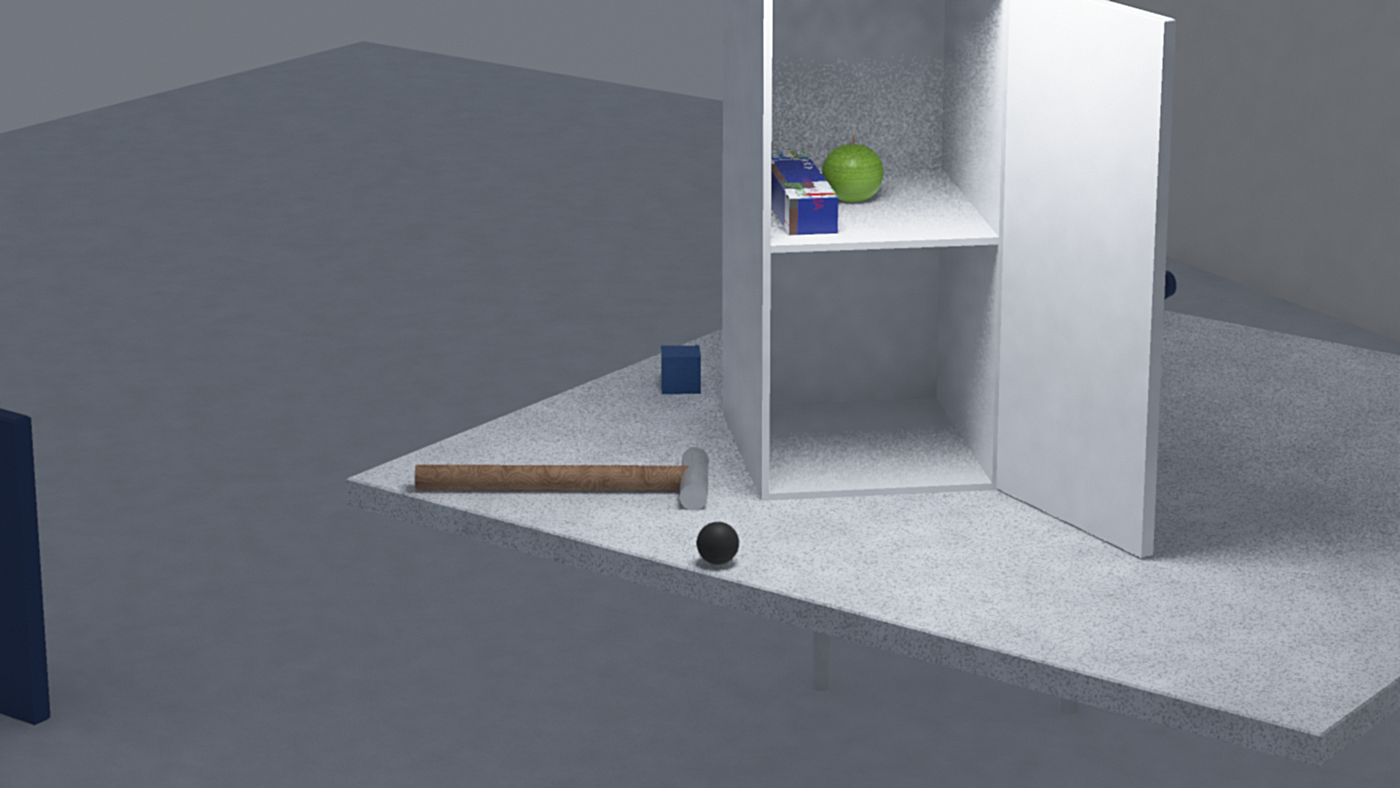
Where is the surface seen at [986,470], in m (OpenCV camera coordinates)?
(0.281, 0.075, 3.333)

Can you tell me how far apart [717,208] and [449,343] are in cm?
119.7

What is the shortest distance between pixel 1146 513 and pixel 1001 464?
21.8 centimetres

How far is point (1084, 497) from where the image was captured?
3189 millimetres

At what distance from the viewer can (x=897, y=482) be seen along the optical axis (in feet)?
10.869

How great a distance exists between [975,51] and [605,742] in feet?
6.358

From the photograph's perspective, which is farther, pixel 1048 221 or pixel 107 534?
pixel 107 534

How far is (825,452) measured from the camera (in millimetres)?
3399

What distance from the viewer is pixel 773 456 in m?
3.387

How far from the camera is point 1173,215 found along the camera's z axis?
746.2cm

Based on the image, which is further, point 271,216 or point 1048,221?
point 271,216

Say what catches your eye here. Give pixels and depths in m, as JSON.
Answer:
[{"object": "hammer", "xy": [576, 477], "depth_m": 3.296}, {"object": "cube", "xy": [681, 369], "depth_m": 3.593}]

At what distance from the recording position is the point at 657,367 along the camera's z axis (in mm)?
3691

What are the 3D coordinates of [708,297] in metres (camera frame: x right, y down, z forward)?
(0.018, -0.205, 7.205)

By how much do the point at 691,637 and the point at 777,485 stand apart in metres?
2.105

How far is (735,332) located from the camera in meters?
3.416

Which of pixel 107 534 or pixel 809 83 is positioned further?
pixel 107 534

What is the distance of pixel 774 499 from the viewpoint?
328.5 centimetres
